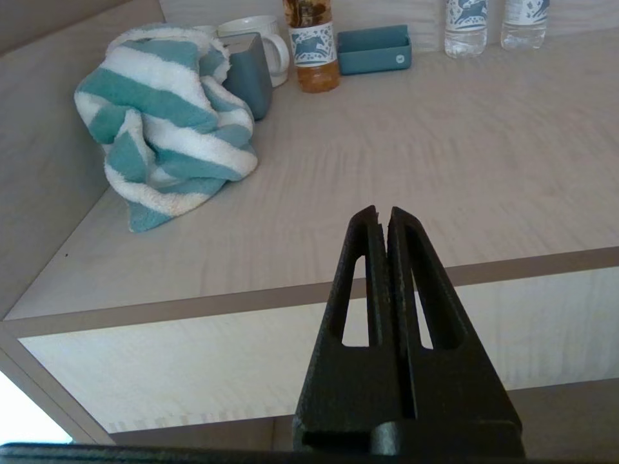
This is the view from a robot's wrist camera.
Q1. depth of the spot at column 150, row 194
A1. 39.6 centimeters

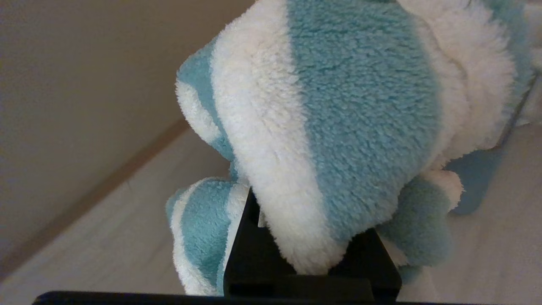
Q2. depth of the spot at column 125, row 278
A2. 20.0 centimeters

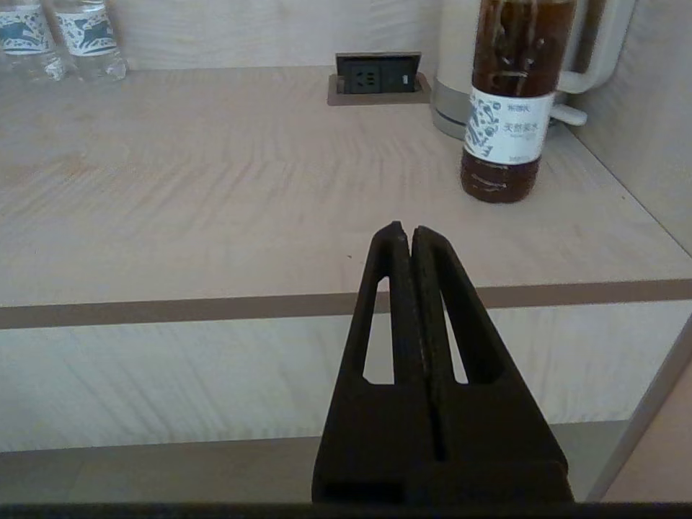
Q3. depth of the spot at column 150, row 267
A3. 33.8 centimeters

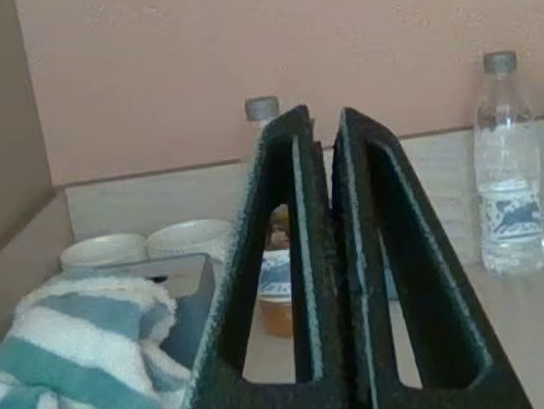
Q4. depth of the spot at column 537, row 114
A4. 88.5 centimeters

